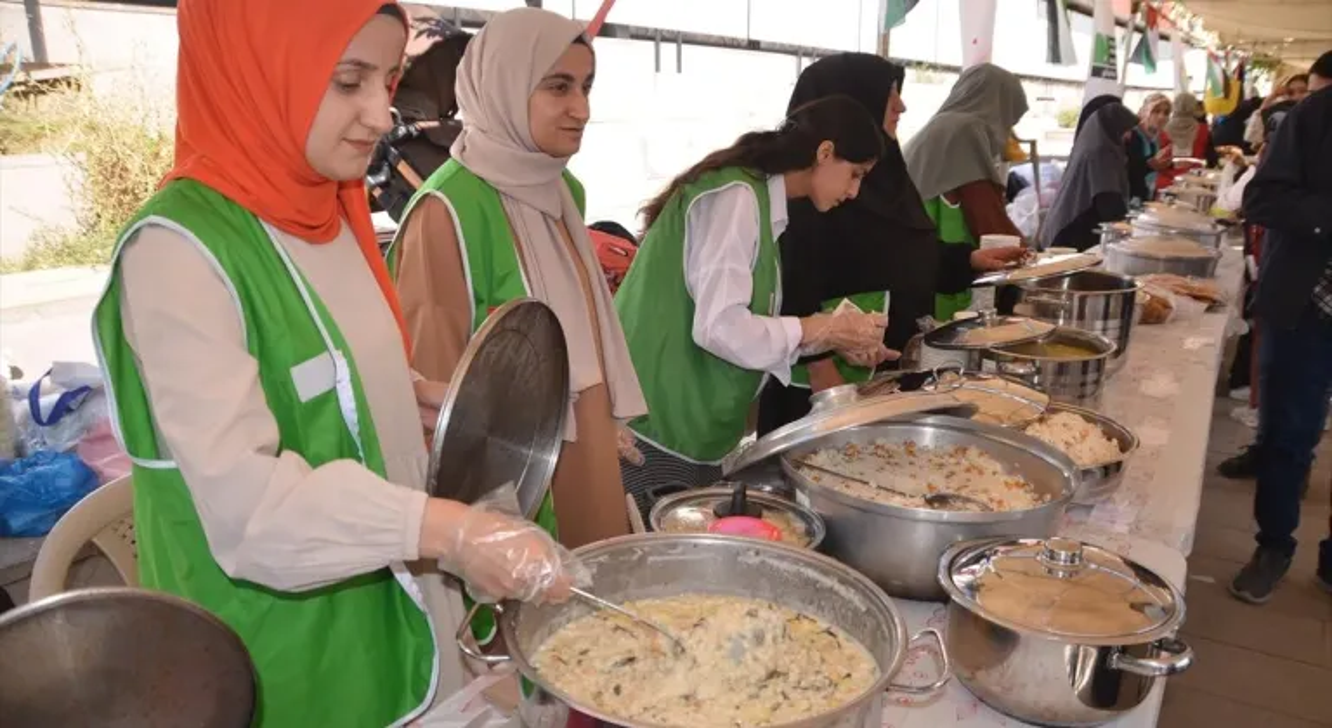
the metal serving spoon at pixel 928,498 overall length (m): 0.34
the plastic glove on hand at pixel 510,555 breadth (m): 0.11
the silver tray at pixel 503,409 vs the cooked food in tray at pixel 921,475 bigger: cooked food in tray
